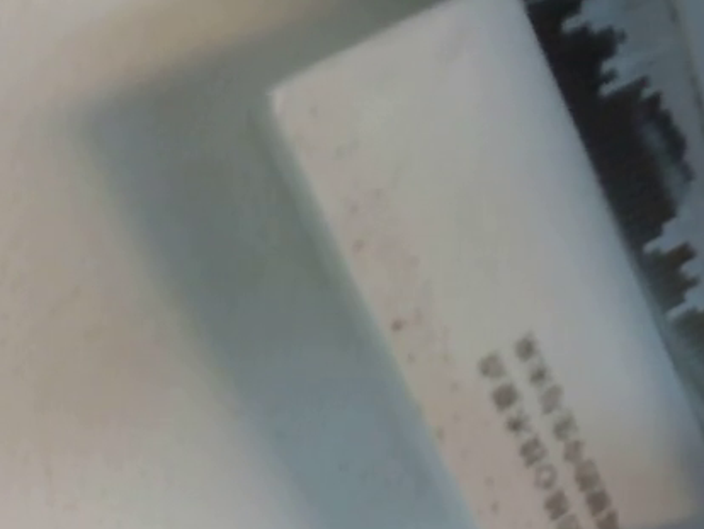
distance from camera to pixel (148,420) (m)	0.11
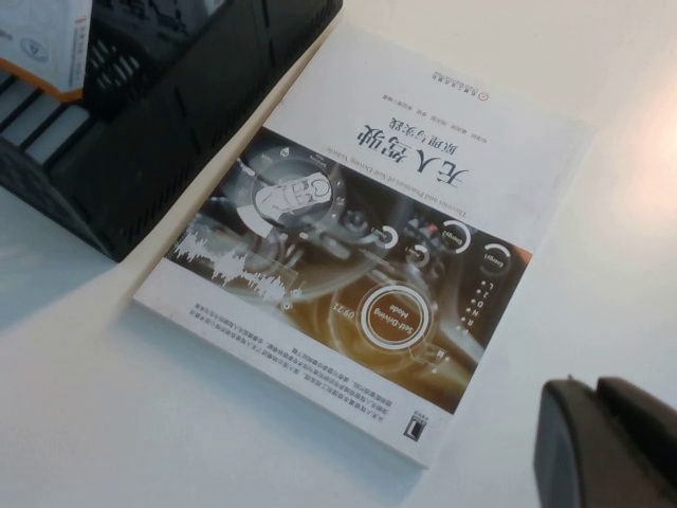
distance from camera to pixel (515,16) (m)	0.45
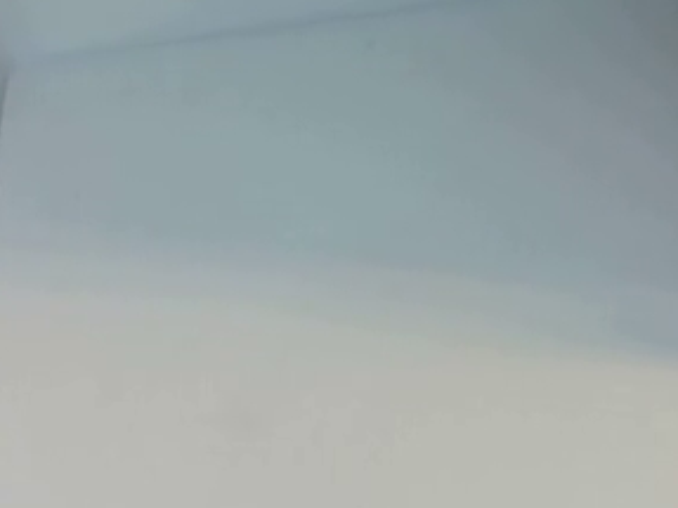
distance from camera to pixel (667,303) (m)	0.44
